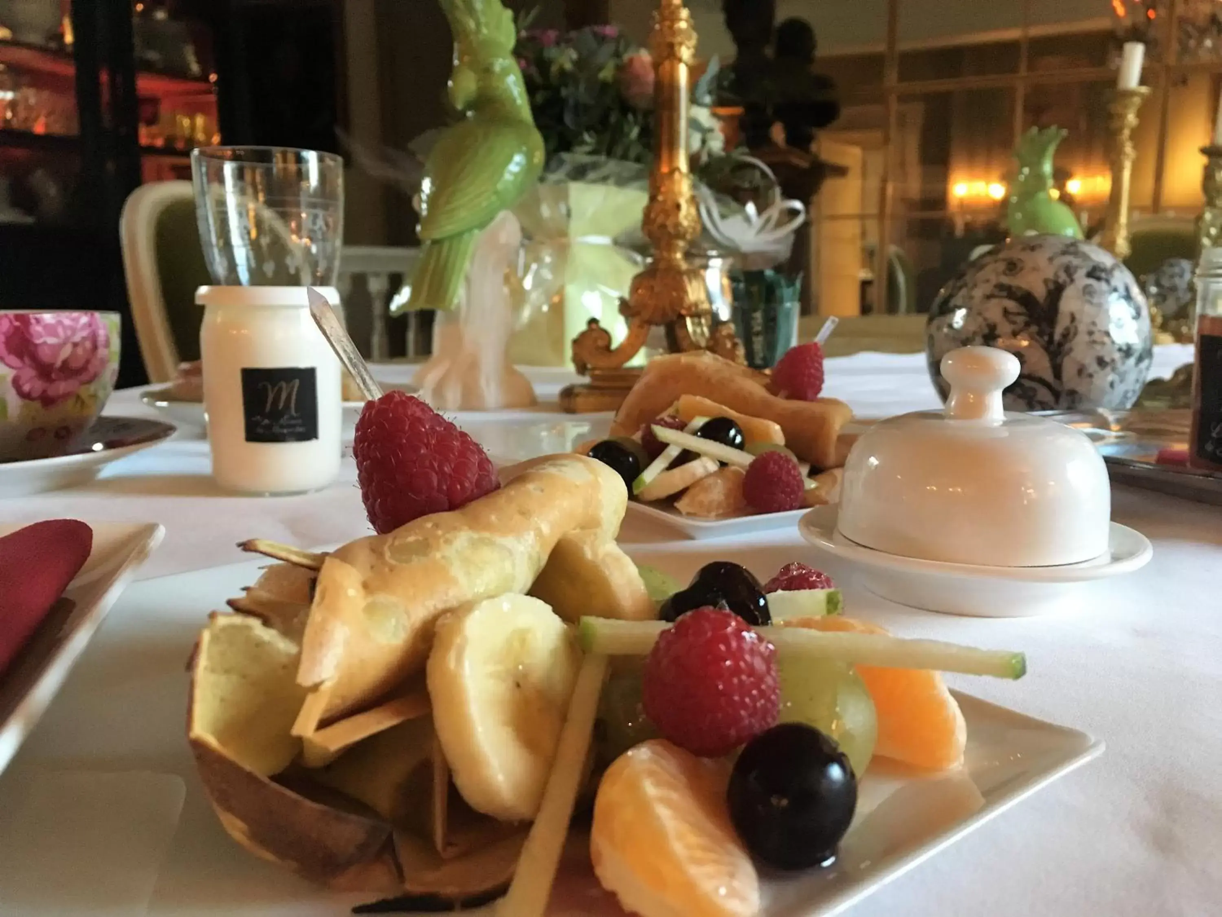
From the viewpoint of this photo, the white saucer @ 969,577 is 15 inches away.
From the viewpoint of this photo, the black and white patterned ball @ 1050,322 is 23 inches away.
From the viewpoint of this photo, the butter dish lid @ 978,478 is 16 inches away.
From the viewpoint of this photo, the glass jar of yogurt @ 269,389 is 20 inches away.
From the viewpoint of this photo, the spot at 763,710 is 11 inches away.
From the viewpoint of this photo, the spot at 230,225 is 23 inches away.
